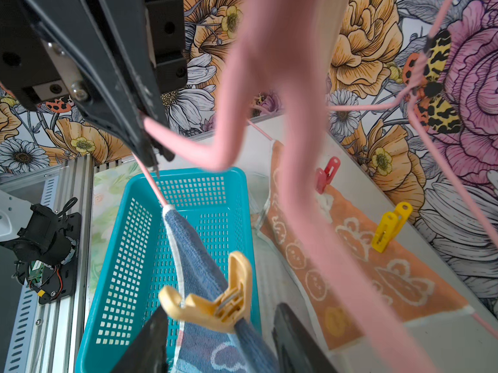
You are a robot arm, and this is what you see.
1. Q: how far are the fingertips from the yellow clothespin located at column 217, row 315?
0.3 cm
